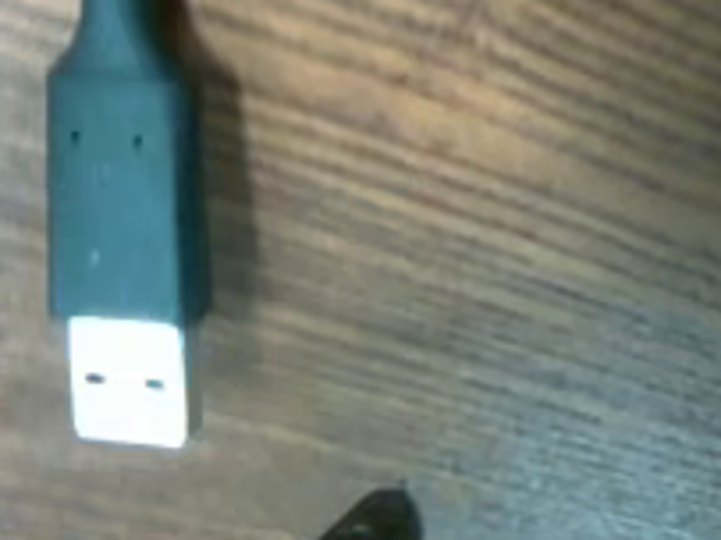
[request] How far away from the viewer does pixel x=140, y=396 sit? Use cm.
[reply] Approximately 13.7 cm.
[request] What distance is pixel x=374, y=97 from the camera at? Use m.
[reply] Approximately 0.124 m.
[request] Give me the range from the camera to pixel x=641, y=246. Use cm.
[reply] Approximately 13.6 cm.
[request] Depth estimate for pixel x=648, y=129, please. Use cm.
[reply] Approximately 12.8 cm.
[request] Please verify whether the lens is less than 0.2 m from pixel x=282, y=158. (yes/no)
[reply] Yes.
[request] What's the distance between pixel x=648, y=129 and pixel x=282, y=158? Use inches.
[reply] Approximately 1.6 in.
